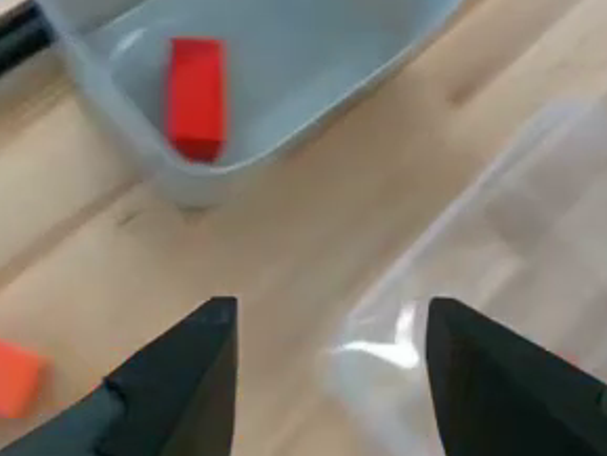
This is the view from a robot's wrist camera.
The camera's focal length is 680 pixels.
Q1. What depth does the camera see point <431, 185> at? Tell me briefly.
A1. The range from the camera to point <431, 185> is 0.408 m.

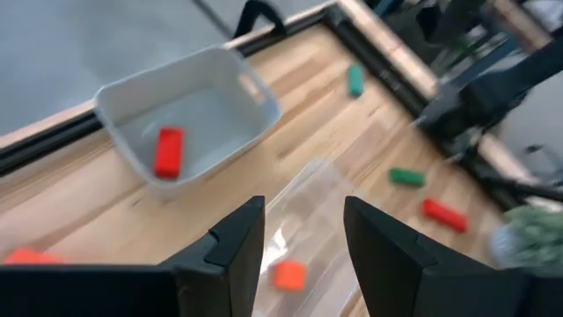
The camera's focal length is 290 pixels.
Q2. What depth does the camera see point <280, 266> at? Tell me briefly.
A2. The range from the camera to point <280, 266> is 0.355 m.

